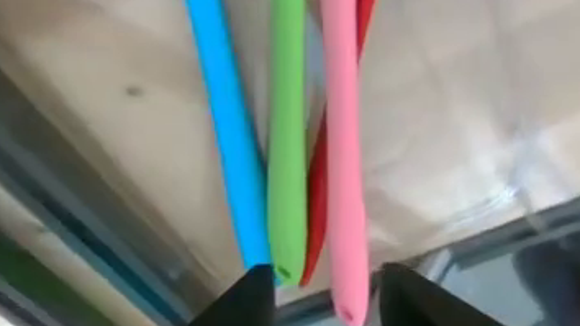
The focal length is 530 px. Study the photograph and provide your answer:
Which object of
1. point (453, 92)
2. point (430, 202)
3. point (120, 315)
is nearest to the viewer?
point (453, 92)

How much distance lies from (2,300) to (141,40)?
0.130 meters

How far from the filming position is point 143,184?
0.671 ft

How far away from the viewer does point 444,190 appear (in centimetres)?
20.7

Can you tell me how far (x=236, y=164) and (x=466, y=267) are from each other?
0.115m

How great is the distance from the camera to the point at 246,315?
79mm

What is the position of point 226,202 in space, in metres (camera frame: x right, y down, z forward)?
(-0.025, 0.016, 0.207)

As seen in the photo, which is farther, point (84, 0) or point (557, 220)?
point (557, 220)

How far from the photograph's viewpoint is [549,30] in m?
0.171

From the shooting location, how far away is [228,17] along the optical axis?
0.537 ft

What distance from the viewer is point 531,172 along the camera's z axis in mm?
204

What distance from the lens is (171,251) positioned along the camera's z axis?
0.224 metres

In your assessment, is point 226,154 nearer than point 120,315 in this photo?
Yes

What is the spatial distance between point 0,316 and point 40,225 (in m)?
0.054

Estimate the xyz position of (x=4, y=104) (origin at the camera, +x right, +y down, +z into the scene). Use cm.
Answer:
(-9.6, -2.0, 17.6)

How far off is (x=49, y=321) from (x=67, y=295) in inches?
0.66

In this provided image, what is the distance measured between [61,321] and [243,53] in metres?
0.146

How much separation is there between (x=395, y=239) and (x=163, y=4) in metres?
0.129

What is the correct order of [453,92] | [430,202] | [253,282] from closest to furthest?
1. [253,282]
2. [453,92]
3. [430,202]

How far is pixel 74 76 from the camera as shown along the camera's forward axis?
0.581ft

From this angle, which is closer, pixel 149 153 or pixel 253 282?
pixel 253 282

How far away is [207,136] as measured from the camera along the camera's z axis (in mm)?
192

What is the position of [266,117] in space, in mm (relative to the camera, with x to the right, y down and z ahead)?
(-8, -16, 184)
